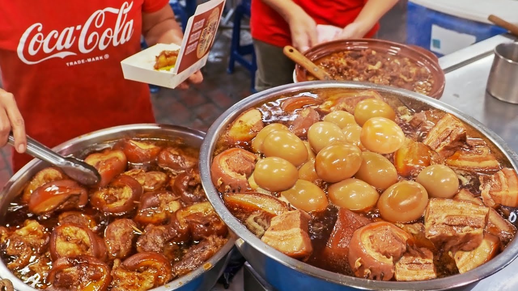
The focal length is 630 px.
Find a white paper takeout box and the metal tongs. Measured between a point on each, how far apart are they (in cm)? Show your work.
White paper takeout box: pixel (147, 69), depth ~ 121.6 cm
Metal tongs: pixel (61, 161), depth ~ 113.5 cm
Gap across the image ~ 22.4 cm
Depth gap = 121.6 - 113.5 = 8.1 cm
Distance = sqrt(gap across the image**2 + depth gap**2) = sqrt(22.4**2 + 8.1**2) = 23.8 cm
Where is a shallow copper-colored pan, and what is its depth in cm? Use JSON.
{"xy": [379, 47], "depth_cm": 152.7}
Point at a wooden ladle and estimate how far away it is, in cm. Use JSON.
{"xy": [306, 63], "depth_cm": 139.1}
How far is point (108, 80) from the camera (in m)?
1.391
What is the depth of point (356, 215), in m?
0.939
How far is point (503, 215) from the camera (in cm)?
95.8
